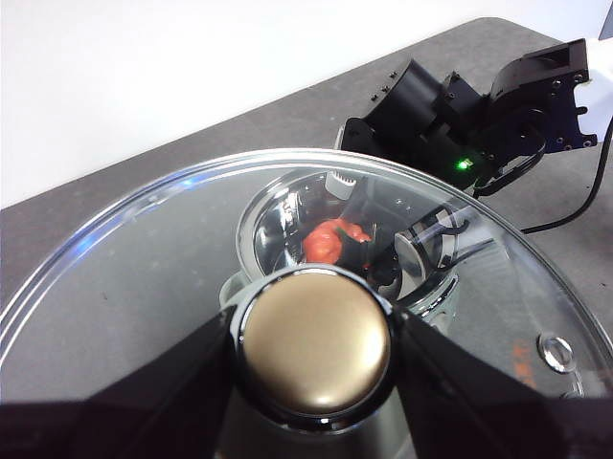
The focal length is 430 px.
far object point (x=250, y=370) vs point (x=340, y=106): Point (x=340, y=106).
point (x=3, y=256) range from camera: 27.0 inches.
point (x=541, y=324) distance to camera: 7.1 inches.
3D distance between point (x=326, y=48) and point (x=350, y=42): 2.4 inches.
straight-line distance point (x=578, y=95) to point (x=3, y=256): 30.9 inches.
